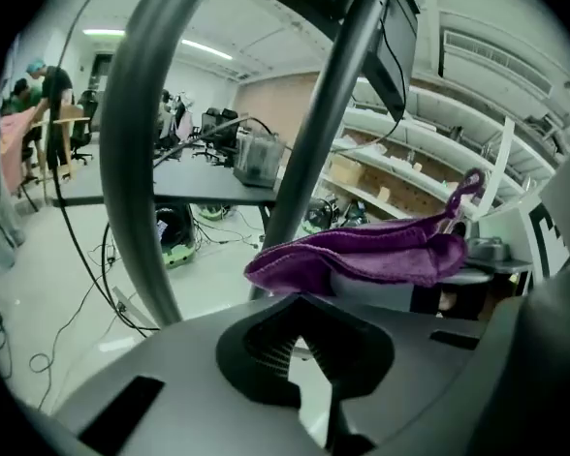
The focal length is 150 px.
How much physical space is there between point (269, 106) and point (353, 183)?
3.01 metres

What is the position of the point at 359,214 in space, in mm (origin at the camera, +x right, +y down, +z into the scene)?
(744, -135, 1361)

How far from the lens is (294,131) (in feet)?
8.43

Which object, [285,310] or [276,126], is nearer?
[285,310]

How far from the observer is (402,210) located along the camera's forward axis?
156.8 centimetres

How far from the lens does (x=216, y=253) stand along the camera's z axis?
2.910 feet

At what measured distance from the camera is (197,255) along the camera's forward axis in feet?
2.68

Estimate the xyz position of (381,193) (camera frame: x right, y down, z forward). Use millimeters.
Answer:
(1017, -368, 1341)

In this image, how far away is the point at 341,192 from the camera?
1.86 m

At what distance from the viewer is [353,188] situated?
140.8 cm

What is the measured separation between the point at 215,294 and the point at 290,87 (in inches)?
151.34

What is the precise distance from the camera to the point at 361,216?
1347mm

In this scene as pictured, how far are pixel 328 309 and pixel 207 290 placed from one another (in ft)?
2.48

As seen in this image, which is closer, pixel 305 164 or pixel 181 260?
pixel 305 164

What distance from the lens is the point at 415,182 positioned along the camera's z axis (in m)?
1.36

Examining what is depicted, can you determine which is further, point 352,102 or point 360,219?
point 352,102

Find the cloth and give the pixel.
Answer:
[371, 250]

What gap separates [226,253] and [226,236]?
6.87 inches
